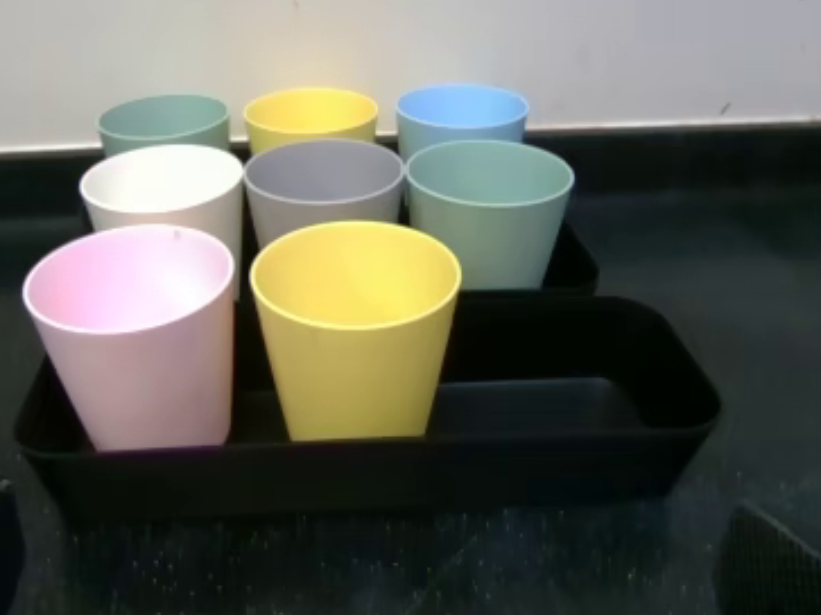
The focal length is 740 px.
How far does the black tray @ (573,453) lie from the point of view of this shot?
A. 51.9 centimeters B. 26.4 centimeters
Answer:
B
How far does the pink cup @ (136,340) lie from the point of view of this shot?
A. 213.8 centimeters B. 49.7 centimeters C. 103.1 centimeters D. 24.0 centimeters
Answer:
D
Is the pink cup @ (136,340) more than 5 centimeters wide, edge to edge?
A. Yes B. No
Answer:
A
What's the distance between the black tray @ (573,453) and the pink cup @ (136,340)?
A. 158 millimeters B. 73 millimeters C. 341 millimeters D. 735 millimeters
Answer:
A
